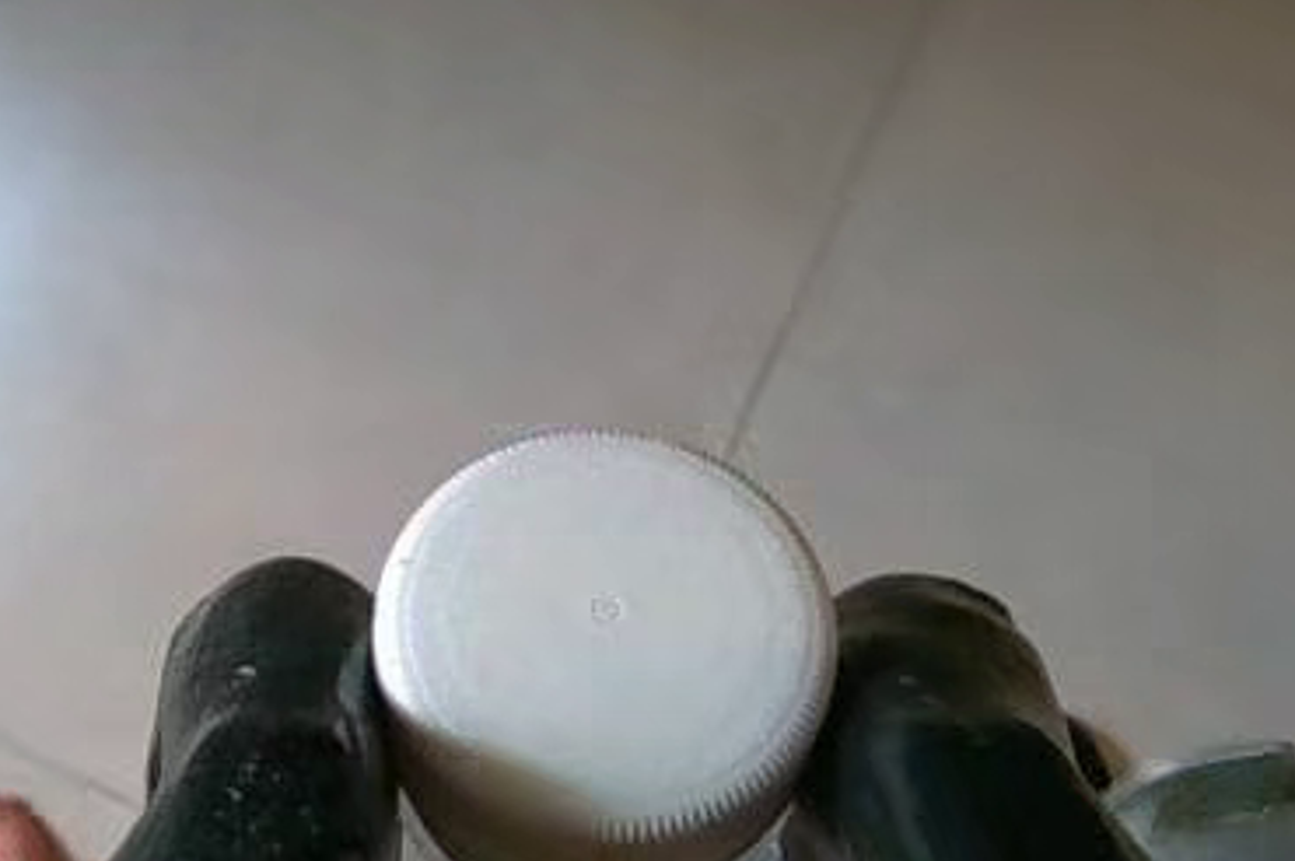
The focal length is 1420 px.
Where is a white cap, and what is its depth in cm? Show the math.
Position in the image: (600, 628)
Edges: (379, 670), (831, 670)
Apparent span = 831 − 379 = 452 px
Actual span ≈ 2.6 cm
Depth = focal length × actual span ÷ apparent span = 1420 × 2.6 ÷ 452 = 8.2 cm
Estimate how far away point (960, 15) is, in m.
0.603
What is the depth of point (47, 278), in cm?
72.5
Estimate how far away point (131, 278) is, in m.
0.710
